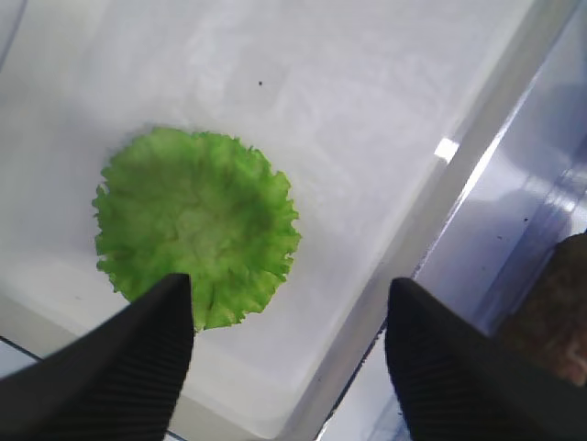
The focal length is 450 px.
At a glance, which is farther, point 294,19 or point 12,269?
point 12,269

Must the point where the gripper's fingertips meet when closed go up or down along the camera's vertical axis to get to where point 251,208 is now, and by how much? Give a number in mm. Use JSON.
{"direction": "up", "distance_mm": 24}

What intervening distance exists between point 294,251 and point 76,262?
0.14 m

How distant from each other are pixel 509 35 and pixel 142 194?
217 millimetres

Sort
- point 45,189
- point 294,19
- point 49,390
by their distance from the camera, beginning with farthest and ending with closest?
point 45,189, point 294,19, point 49,390

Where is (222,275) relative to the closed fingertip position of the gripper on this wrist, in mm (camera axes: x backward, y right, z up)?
(-134, -42, -14)

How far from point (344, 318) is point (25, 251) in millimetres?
205

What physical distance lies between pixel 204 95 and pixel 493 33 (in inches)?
6.36

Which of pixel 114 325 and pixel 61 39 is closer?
pixel 114 325

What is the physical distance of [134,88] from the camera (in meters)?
0.26

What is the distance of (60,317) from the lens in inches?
11.43

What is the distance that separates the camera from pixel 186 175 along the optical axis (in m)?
0.25

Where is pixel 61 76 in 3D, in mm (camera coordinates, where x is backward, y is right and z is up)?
(-266, -138, 76)

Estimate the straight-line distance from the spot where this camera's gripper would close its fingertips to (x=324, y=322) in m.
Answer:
0.16

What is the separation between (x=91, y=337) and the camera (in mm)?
84

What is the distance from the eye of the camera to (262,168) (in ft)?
0.83

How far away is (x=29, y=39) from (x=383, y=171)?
220 mm

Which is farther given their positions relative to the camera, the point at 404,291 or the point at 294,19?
the point at 294,19

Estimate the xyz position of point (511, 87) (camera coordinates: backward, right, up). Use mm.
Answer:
(-243, 116, 64)

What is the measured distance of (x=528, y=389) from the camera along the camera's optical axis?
68 mm

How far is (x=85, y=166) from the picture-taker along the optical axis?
0.894 ft

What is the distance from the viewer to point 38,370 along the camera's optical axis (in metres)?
0.07

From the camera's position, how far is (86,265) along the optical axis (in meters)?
0.28

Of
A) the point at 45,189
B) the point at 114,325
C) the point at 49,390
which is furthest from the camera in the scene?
the point at 45,189

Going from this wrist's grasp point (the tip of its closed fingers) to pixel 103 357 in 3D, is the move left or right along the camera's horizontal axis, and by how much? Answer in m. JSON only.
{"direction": "left", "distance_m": 0.032}

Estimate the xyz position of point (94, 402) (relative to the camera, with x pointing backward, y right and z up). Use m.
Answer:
(-0.065, -0.029, -0.028)

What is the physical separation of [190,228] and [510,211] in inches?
7.11
